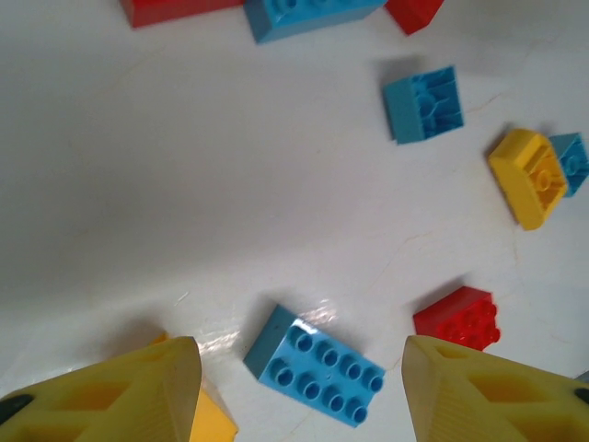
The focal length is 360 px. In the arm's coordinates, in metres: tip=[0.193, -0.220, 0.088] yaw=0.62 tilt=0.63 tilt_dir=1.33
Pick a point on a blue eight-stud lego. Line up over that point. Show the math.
Blue eight-stud lego: at (317, 367)
Where the gripper would land: (218, 293)
Error right in the image: about 0.039 m
Error up in the image: about -0.035 m
Image right, in the arm's axes = (cos(yaw), sin(yaw)) = (cos(0.62), sin(0.62)) = (0.814, 0.581)
Image up, in the arm's axes = (-sin(yaw), cos(yaw)) = (-0.581, 0.814)
Move = error right * image right + error up * image up = 0.039 * (0.814, 0.581) + (-0.035) * (-0.581, 0.814) = (0.052, -0.006) m
New position = tip + move = (0.193, -0.220) + (0.052, -0.006) = (0.245, -0.226) m
Distance to move = sqrt(0.052^2 + (-0.006)^2) = 0.052 m
Lined up already (within 0.02 m)? 0.052 >= 0.02, so no
